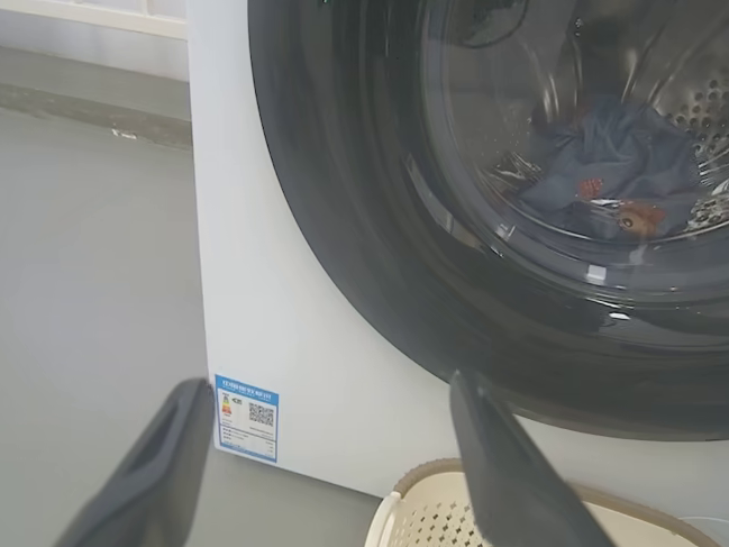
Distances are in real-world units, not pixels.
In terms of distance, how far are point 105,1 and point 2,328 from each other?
0.836 meters

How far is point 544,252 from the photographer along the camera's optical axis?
428mm

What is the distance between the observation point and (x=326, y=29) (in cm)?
34.2

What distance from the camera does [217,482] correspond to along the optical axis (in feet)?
1.832

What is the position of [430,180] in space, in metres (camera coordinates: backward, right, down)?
(-0.415, 0.049, -0.068)

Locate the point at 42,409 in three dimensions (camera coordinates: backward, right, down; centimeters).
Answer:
(-58.8, -36.2, 15.2)

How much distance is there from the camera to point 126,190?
1029mm

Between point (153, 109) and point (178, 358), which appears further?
point (153, 109)

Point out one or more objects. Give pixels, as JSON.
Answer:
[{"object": "clothes", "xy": [618, 162]}]

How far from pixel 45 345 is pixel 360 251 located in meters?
0.479

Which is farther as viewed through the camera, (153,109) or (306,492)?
(153,109)

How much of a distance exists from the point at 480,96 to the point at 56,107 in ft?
3.662

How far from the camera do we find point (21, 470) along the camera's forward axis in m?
0.522

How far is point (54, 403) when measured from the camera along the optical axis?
600mm

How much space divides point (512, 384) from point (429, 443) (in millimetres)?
144

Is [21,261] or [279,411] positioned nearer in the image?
[279,411]

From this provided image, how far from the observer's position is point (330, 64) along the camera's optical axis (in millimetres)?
359

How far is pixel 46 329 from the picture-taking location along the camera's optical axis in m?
0.694
